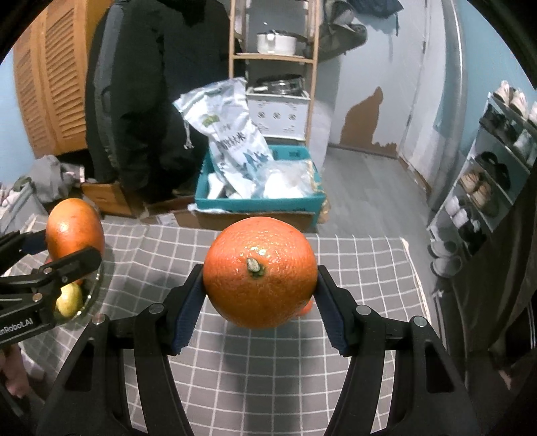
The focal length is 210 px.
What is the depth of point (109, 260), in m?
0.361
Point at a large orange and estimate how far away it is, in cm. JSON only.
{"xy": [260, 268], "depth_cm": 8.8}
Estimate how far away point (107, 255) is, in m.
0.369
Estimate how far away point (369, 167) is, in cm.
137.0
